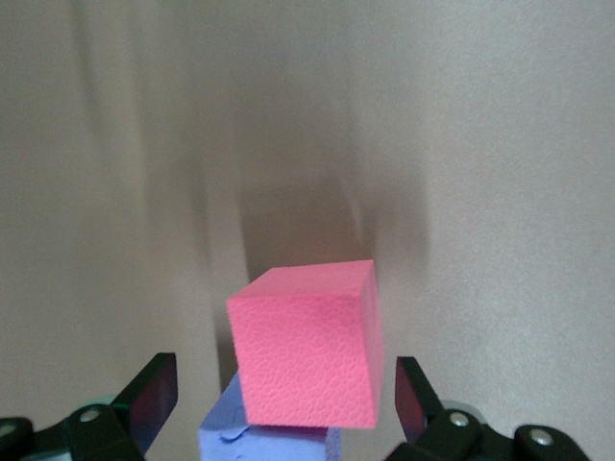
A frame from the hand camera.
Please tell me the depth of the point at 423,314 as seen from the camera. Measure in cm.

20.1 cm.

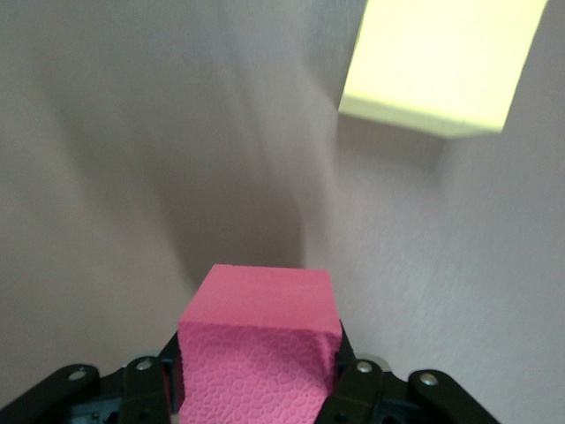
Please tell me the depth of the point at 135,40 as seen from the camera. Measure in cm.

19.6 cm.

